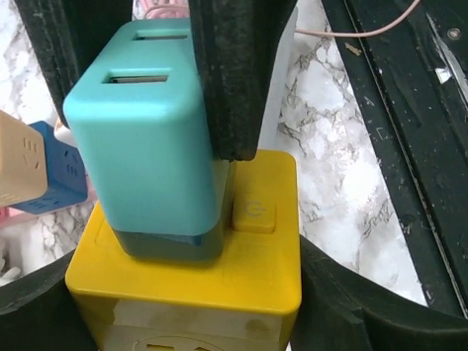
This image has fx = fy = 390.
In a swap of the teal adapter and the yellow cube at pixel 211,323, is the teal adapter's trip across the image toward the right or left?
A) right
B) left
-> A
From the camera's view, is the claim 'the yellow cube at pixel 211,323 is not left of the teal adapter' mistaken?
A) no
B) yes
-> A
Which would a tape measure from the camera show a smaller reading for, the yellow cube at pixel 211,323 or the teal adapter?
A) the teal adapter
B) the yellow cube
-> A
